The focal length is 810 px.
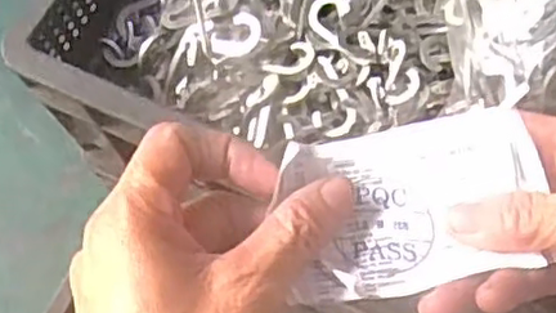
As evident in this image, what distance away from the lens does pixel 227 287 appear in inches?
9.27

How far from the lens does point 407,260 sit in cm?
27.0

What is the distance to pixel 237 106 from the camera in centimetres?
36.9

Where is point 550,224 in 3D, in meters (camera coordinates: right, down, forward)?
(0.087, 0.022, 0.258)

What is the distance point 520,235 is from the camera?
0.862ft

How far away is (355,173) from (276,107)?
78 millimetres

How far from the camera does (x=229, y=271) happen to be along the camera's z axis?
24.0 cm

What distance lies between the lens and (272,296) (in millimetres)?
241

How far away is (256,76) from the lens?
1.197 ft

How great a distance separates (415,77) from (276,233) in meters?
0.121

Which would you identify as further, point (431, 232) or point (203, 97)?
point (203, 97)

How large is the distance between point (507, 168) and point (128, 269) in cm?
13.6

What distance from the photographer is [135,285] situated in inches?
9.06

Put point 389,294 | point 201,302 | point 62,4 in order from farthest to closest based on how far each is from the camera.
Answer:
point 62,4
point 389,294
point 201,302

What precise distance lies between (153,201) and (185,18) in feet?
0.494

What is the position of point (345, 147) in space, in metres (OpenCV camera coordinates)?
(0.024, -0.003, 0.287)

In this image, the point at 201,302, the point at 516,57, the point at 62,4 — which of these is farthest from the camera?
the point at 62,4

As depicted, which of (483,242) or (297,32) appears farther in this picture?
(297,32)

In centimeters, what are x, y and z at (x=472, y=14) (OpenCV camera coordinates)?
(7.7, -5.6, 32.0)

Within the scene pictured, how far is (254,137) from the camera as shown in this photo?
353 mm

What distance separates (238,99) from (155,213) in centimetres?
13.4

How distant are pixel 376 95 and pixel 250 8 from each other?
78 millimetres

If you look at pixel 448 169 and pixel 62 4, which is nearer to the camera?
pixel 448 169
